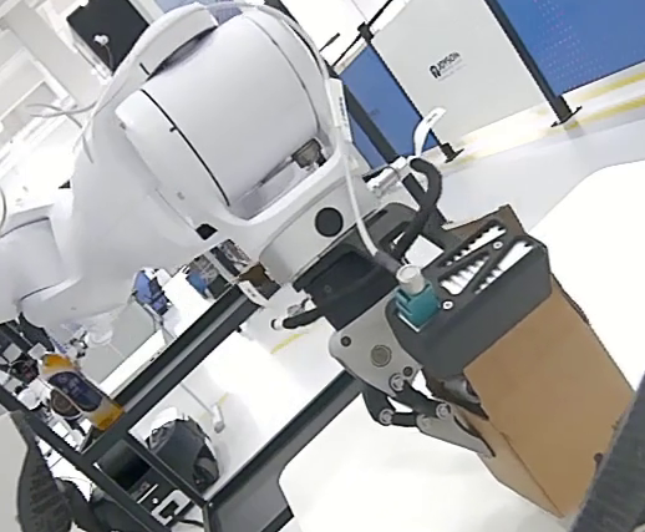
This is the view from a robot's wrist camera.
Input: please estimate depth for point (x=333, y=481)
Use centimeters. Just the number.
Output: 62.7
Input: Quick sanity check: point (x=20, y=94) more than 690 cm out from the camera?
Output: No
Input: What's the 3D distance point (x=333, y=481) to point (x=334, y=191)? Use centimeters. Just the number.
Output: 41.3
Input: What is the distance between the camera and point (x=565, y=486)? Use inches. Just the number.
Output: 12.4
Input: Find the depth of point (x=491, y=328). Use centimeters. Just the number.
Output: 24.1
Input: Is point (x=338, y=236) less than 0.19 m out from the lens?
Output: No
